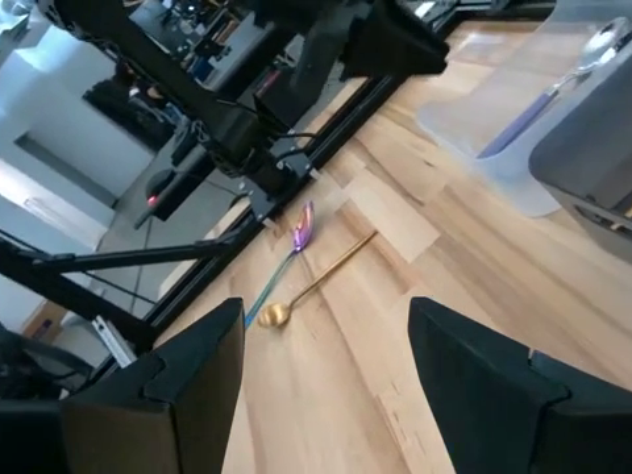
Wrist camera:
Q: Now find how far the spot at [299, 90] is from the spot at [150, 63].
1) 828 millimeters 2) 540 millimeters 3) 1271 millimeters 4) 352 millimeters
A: 4) 352 millimeters
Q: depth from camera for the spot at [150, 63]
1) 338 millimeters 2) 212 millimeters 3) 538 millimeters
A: 3) 538 millimeters
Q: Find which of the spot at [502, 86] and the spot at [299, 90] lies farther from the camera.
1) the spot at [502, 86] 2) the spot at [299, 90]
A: 1) the spot at [502, 86]
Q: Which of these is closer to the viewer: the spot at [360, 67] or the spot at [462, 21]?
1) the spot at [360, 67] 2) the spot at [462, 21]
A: 1) the spot at [360, 67]
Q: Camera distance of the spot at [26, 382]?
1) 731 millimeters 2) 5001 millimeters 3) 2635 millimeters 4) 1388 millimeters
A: 1) 731 millimeters
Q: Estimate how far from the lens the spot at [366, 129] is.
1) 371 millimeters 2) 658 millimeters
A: 2) 658 millimeters
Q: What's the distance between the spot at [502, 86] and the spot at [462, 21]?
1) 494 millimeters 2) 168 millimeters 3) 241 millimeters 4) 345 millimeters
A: 3) 241 millimeters
